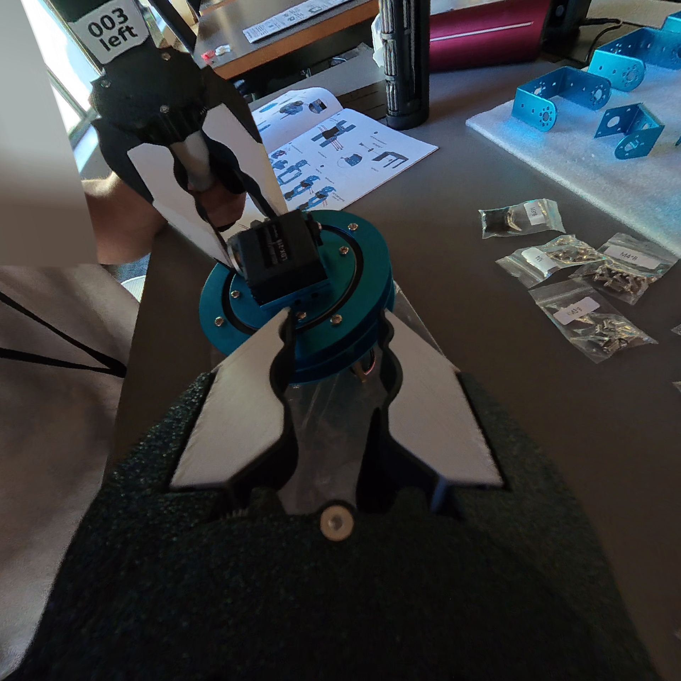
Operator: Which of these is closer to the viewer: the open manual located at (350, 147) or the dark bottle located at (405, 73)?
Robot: the dark bottle
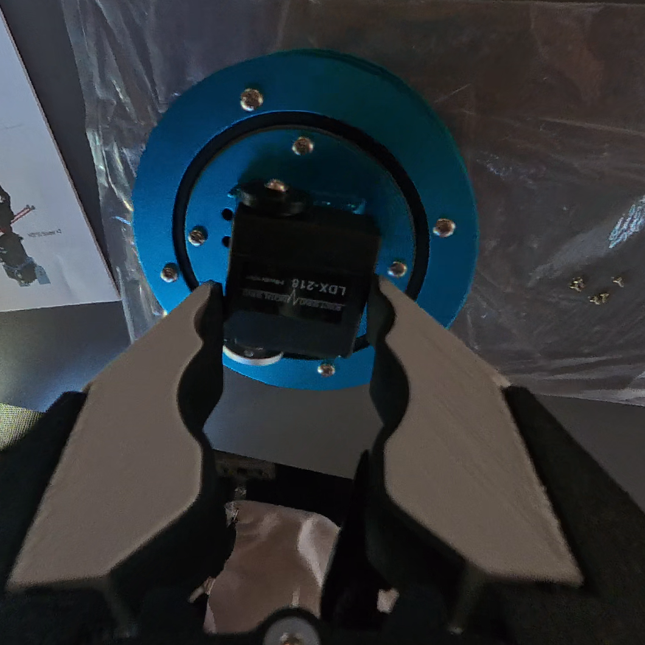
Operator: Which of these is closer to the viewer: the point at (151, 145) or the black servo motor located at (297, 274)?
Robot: the black servo motor located at (297, 274)
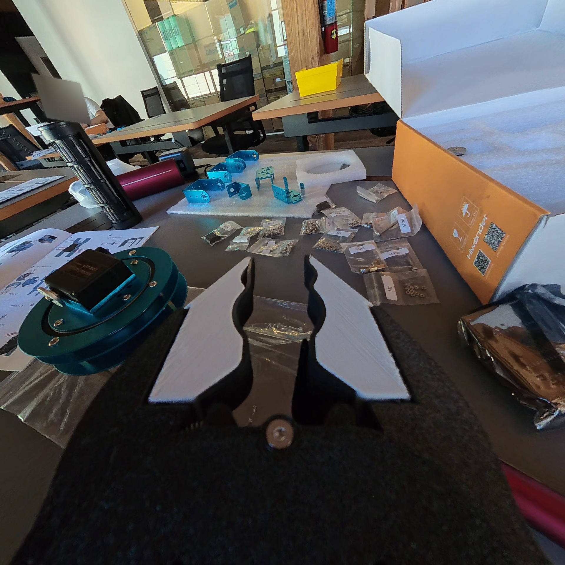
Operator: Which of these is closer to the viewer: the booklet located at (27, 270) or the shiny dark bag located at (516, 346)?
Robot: the shiny dark bag
